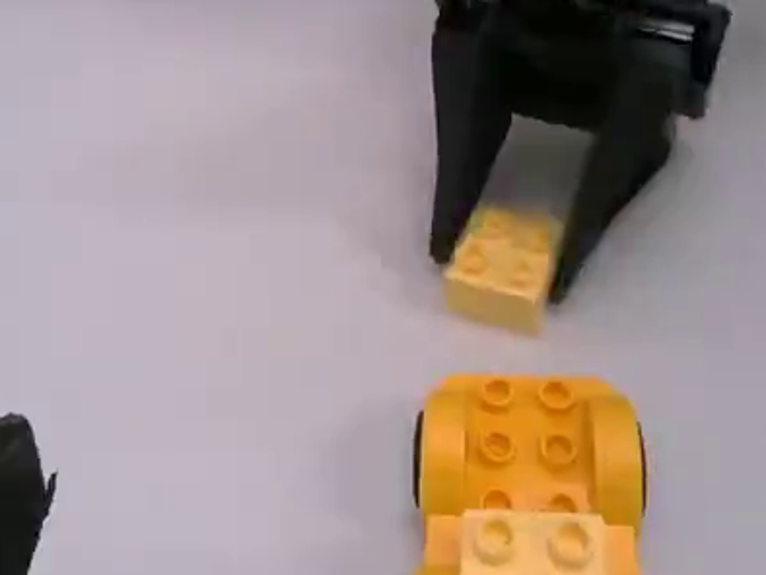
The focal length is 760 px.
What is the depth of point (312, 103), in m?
0.358
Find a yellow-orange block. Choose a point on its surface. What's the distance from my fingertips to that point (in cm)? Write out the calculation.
Where the fingertips would meet: pixel (413, 453), depth ≈ 9.5 cm
Yellow-orange block: pixel (498, 276), depth ≈ 25.1 cm
Ahead = object depth − fingertip depth = 25.1 − 9.5 = 15.6 cm
Right of the fingertips ≈ 2.9 cm
Down from the fingertips ≈ -0.2 cm
Straight-line distance = √(ahead² + right² + down²) = √(15.6² + 2.9² + (-0.2)²) = 15.9 cm
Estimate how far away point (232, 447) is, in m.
0.231
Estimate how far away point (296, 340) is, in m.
0.259
